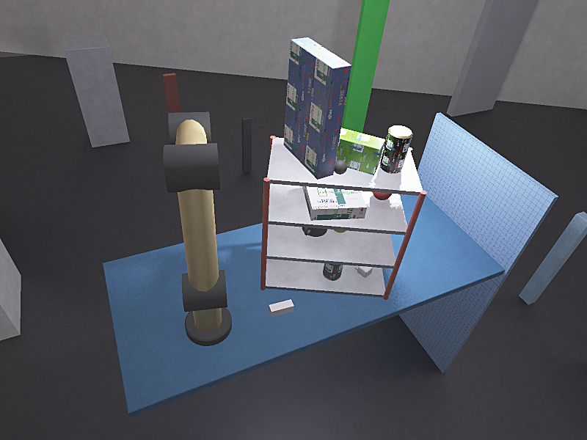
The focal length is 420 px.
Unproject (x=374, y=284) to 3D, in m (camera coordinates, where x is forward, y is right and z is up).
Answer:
(1.466, 0.286, -0.229)

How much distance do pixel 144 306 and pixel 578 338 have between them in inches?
91.67

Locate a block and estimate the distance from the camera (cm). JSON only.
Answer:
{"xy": [281, 308], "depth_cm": 134.2}

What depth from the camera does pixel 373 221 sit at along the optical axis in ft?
4.122

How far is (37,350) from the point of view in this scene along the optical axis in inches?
80.13

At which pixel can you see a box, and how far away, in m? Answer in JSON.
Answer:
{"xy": [334, 204], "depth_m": 1.232}

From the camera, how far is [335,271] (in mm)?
1429

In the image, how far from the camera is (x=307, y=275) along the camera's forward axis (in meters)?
1.476

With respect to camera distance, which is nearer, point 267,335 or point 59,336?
point 267,335

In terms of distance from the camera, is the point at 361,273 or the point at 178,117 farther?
the point at 361,273

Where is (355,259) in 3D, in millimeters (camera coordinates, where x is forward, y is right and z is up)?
(1344, 201, -127)

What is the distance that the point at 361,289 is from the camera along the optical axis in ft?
4.748

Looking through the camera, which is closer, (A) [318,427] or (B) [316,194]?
(B) [316,194]

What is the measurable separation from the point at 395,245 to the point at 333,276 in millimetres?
342

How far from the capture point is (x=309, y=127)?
109.5 cm

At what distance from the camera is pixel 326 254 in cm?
134.9

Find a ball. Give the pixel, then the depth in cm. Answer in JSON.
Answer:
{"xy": [340, 167], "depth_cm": 113.7}

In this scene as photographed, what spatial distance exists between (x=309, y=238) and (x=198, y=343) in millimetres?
482

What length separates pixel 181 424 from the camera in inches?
72.01

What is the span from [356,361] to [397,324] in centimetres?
34.9
